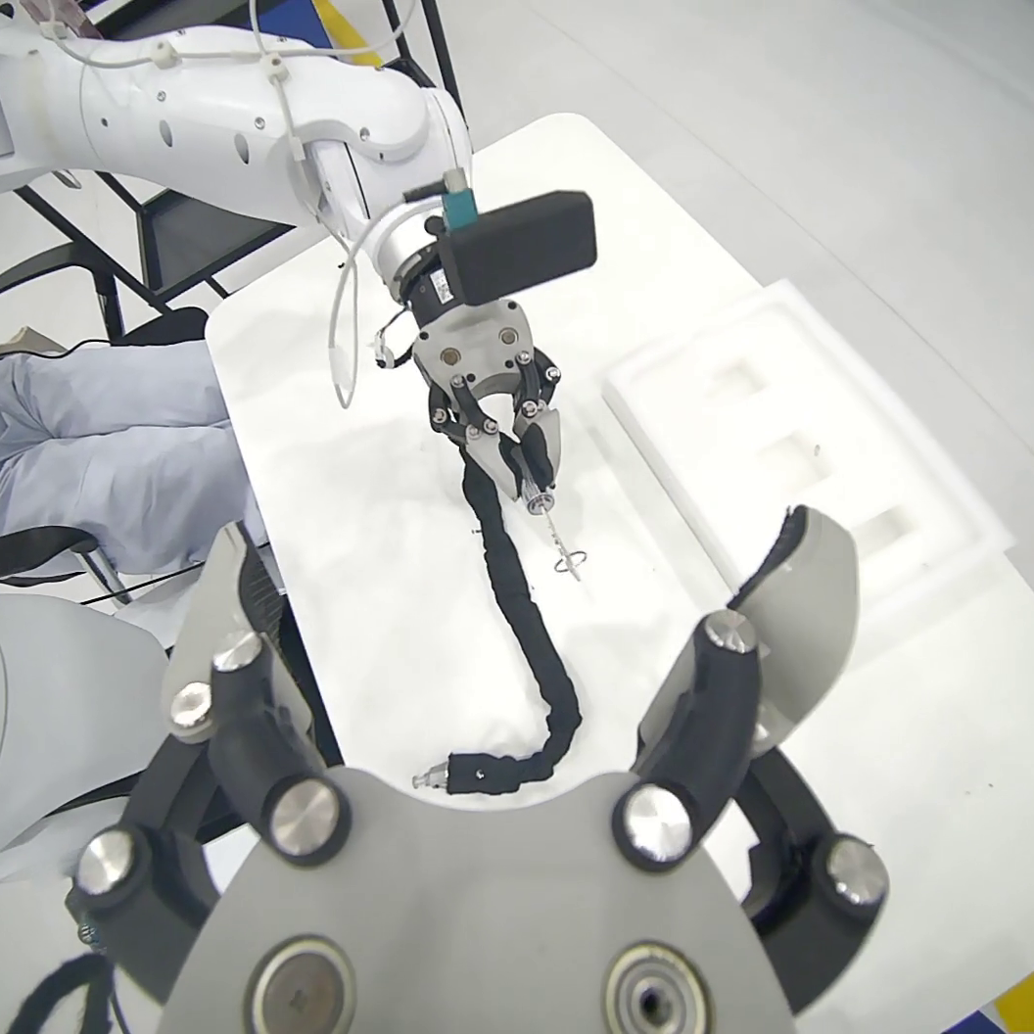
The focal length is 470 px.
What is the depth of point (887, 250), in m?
1.104
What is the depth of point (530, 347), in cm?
29.2
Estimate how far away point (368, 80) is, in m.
0.268
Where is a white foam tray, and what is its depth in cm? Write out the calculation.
Location: (755, 414)
Opposite edges: (699, 327), (909, 615)
Size in the image = √((909 - 699)² + (615 - 327)²) = 356 px
Actual size ≈ 30.5 cm
Distance = focal length × actual size / size in the image = 470 × 30.5 / 356 = 40.3 cm
